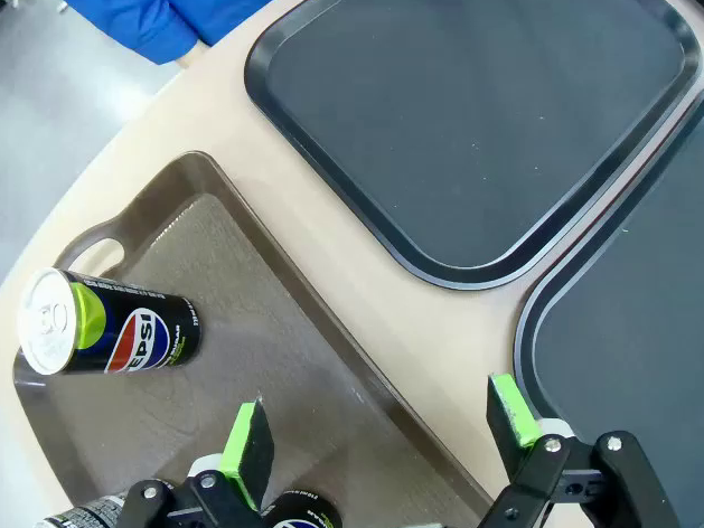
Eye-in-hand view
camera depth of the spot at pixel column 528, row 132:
24.3 centimeters
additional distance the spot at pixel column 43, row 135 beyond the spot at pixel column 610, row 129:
100.8 centimeters
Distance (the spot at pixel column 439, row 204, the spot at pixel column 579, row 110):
12.6 centimeters
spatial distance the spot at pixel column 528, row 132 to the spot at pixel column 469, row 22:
10.2 centimeters
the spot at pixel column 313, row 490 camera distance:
23.3 centimeters
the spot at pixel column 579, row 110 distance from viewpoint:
23.8 centimeters
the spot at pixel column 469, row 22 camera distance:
26.2 centimeters
